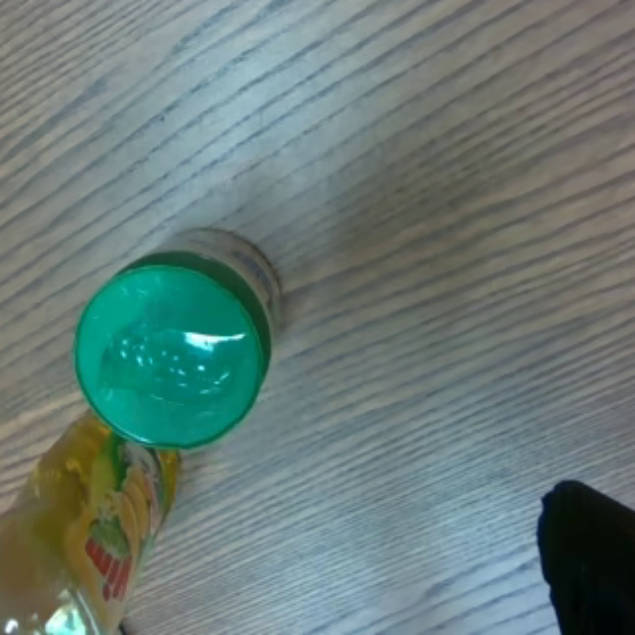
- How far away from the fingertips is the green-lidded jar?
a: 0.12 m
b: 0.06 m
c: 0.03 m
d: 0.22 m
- a
